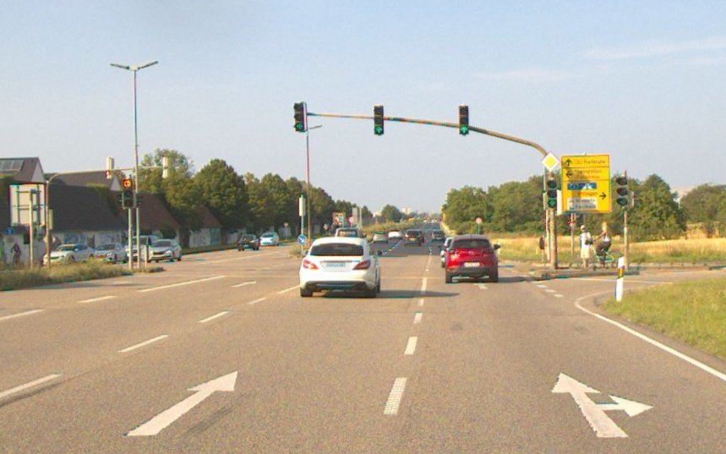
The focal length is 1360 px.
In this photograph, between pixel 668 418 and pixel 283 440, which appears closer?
pixel 283 440

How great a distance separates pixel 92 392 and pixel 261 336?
285 inches

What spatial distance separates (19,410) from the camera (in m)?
11.9

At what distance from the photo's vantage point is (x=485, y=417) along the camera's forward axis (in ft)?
37.5

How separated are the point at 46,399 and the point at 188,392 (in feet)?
4.28

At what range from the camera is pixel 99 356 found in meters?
17.0

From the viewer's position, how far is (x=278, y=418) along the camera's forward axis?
1135cm

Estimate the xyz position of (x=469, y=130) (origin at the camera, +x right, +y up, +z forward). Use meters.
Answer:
(4.34, 3.73, 55.26)

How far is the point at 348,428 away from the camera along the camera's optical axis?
10717 mm

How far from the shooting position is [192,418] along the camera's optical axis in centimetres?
1125

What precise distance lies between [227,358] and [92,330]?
5.39 m

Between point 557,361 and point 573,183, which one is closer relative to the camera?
point 557,361

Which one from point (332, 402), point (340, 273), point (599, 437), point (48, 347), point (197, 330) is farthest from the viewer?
point (340, 273)

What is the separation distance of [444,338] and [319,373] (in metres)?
5.05

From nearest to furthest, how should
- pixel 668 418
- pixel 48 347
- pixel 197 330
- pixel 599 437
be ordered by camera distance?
pixel 599 437 < pixel 668 418 < pixel 48 347 < pixel 197 330

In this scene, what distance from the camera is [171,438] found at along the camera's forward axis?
1028 cm

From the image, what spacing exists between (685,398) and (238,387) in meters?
4.37

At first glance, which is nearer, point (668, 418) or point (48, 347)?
point (668, 418)

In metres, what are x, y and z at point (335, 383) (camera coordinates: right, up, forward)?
(-0.28, -1.52, 13.97)

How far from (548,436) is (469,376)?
435 centimetres

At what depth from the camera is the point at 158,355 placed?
17.1m

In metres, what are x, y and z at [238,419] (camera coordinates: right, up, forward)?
(-1.02, -1.52, 11.29)

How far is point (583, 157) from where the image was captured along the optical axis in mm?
55723
